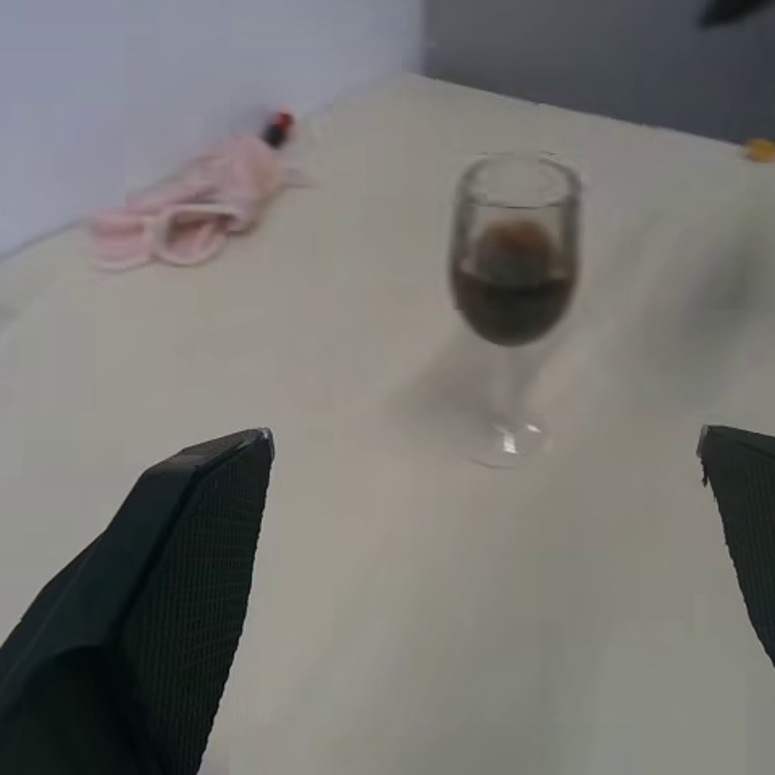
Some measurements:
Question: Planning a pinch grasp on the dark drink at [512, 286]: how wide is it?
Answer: The dark drink at [512, 286]: about 0.061 m.

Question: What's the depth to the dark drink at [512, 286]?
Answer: Around 0.318 m.

